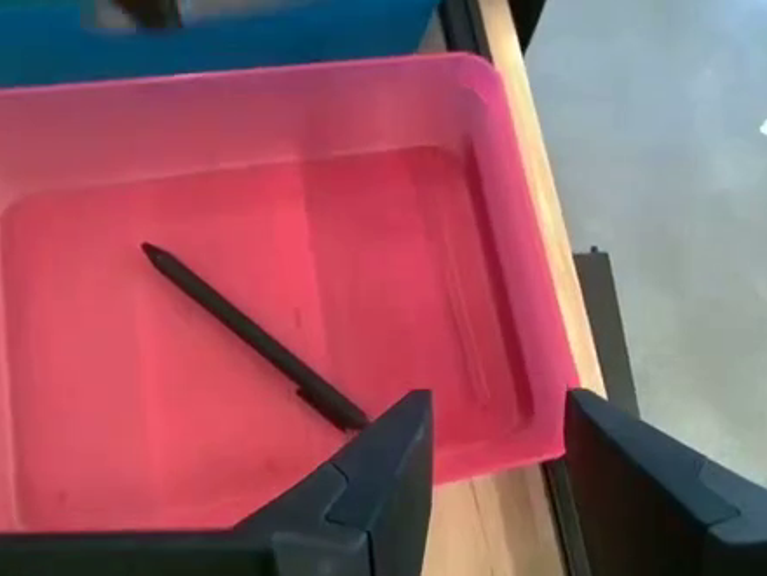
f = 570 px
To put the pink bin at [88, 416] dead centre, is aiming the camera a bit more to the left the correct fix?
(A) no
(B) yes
(B)
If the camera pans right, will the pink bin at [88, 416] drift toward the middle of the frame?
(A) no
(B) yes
(A)
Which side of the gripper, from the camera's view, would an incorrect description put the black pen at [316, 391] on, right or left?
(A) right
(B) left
(A)
